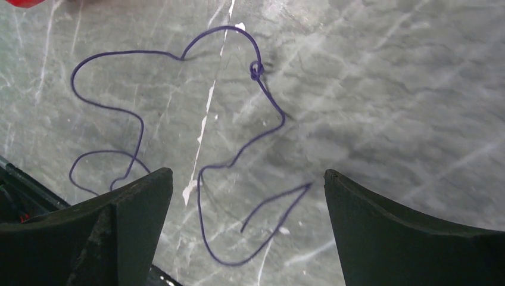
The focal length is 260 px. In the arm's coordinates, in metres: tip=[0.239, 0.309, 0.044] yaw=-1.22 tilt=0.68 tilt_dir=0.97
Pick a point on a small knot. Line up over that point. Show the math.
Small knot: at (256, 70)
Going straight down, the gripper lands at: (268, 155)
Error right in the picture ~ -0.008 m
Error up in the picture ~ 0.056 m
Picture right, in the arm's axes = (cos(yaw), sin(yaw)) = (cos(-1.22), sin(-1.22)) = (0.344, -0.939)
Picture up, in the arm's axes = (-sin(yaw), cos(yaw)) = (0.939, 0.344)
Move = error right * picture right + error up * picture up = -0.008 * (0.344, -0.939) + 0.056 * (0.939, 0.344) = (0.050, 0.027) m
Target = tip + move = (0.239, 0.309) + (0.050, 0.027) = (0.289, 0.336) m
Distance to move = sqrt(0.050**2 + 0.027**2) = 0.057 m
Lined up before moving (within 0.02 m)? 0.057 >= 0.02, so no
